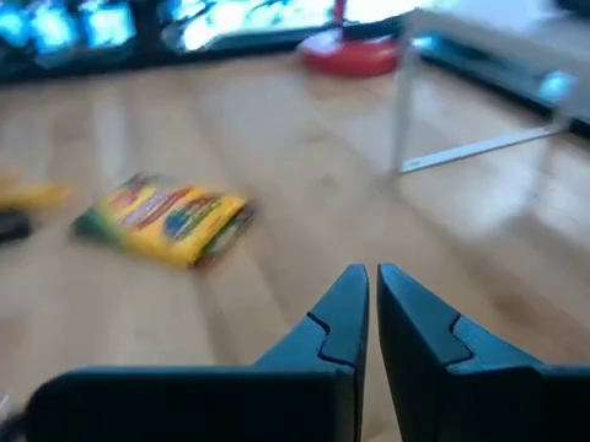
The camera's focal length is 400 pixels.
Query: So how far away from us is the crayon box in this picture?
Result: ~27.9 cm
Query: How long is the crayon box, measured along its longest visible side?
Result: ~11.1 cm
